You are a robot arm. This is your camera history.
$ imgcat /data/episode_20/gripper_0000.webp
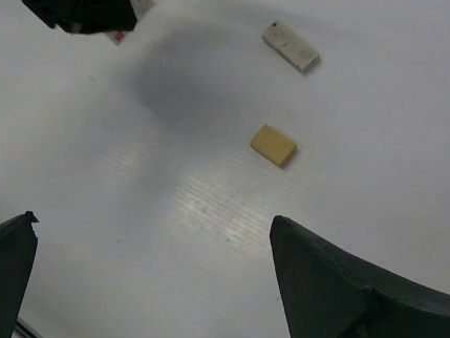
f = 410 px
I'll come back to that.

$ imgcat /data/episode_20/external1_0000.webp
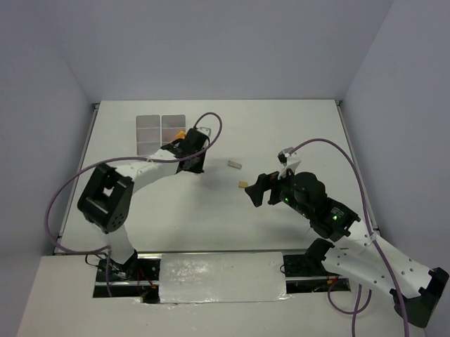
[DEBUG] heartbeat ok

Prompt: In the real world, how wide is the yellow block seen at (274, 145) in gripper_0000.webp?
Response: 2.3 centimetres

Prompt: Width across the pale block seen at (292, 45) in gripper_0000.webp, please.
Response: 2.5 centimetres

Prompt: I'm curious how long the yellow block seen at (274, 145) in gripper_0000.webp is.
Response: 3.5 centimetres

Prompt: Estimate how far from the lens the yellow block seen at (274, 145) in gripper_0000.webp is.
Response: 33.7 centimetres

